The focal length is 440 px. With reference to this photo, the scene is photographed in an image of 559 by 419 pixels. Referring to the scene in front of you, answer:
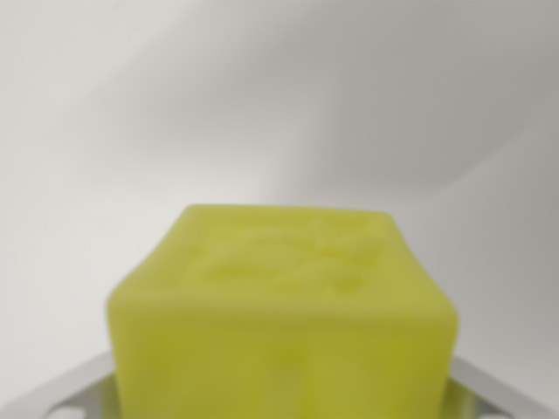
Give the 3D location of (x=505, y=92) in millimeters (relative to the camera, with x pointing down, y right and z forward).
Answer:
(-50, 93, 189)

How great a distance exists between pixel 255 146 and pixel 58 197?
0.094 metres

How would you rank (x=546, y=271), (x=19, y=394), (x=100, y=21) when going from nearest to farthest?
(x=100, y=21) < (x=546, y=271) < (x=19, y=394)

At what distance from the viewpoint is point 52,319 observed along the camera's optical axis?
0.223 meters

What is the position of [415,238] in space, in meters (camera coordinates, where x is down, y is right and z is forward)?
(0.013, 0.060, 0.208)

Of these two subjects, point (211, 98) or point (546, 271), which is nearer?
point (211, 98)

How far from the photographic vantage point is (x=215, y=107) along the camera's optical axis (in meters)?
0.192

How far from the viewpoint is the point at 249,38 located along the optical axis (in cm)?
18.4

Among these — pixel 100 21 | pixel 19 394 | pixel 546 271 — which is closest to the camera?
pixel 100 21

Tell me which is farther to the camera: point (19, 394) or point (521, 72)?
point (19, 394)

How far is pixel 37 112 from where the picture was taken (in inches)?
7.64

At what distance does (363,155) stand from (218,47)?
0.077 metres

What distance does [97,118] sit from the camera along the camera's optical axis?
0.194m

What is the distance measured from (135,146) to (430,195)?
13.4 cm

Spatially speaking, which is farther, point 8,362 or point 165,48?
point 8,362

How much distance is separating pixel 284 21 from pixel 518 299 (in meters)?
0.169

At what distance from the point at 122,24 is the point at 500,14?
15.4 centimetres

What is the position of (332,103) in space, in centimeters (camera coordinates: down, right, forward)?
(-4.6, 2.0, 19.1)

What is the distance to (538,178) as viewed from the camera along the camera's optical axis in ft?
0.655

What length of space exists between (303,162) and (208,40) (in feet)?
0.213

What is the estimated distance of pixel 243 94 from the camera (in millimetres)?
190

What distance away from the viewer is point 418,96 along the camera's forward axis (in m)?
0.190

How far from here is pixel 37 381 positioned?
0.234 m
